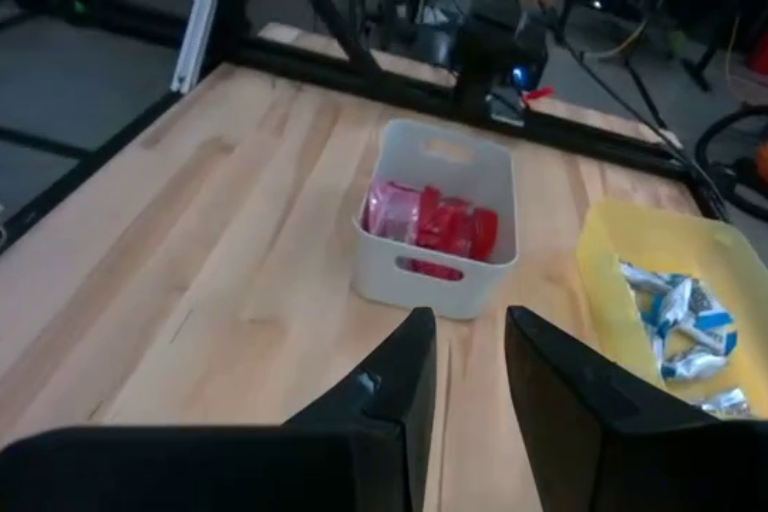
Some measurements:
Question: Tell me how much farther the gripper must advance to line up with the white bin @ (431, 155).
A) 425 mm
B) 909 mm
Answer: A

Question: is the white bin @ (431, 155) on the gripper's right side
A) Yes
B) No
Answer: B

